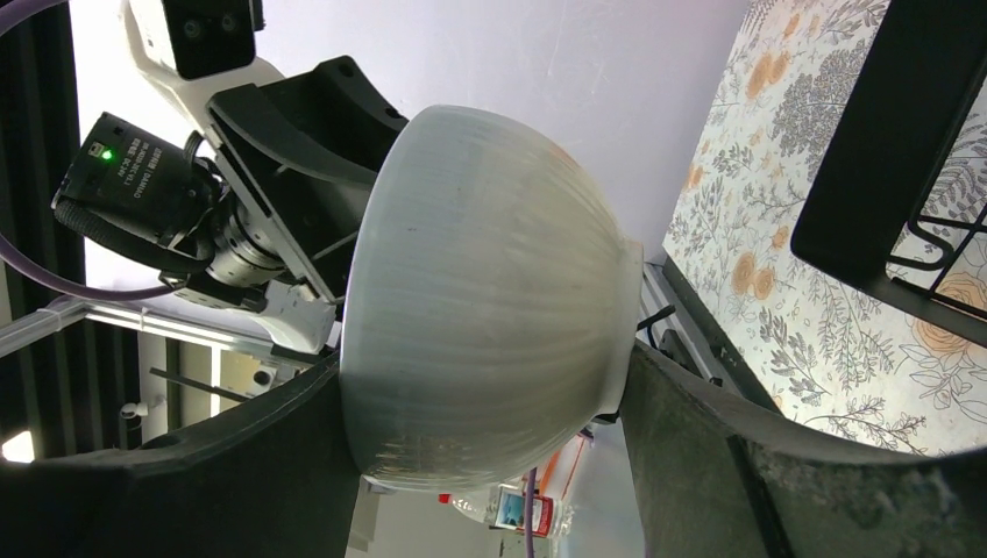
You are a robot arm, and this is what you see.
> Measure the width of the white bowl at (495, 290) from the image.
It measures about 7.0 centimeters.
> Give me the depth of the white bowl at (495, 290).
Its depth is about 10.9 centimeters.
